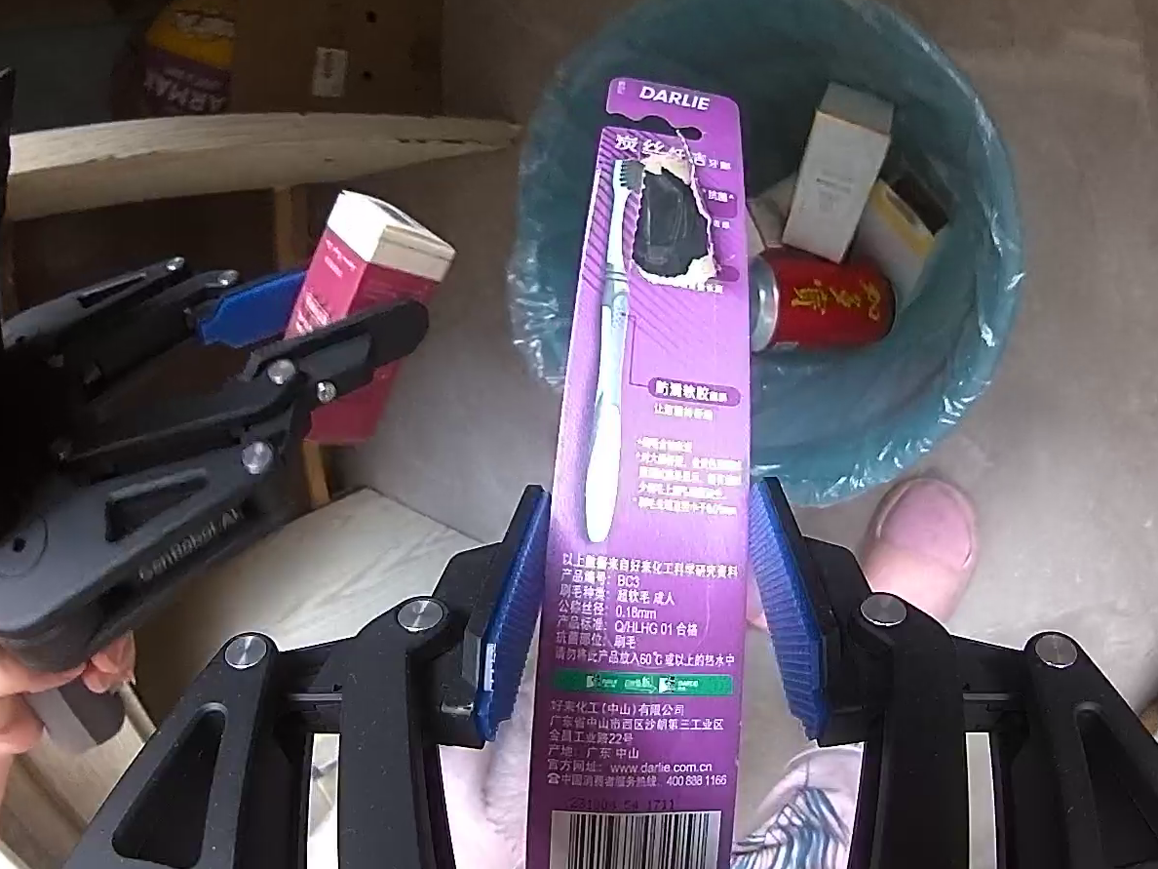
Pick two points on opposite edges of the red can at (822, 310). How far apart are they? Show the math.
Actual span: about 6.2 cm
Endpoints: (819, 257), (825, 348)
Span in pixels = sqrt((825 - 819)^2 + (348 - 257)^2) = 91 px
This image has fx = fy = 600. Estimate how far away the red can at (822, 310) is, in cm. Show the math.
Distance = focal length * actual span / span in pixels = 600 * 6.2 / 91 = 40.9 cm
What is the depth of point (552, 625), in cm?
10.5
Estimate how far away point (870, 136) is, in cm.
31.7
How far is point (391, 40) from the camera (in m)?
0.605
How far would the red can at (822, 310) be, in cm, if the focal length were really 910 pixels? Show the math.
Distance = focal length * actual span / span in pixels = 910 * 6.2 / 91 = 62.0 cm
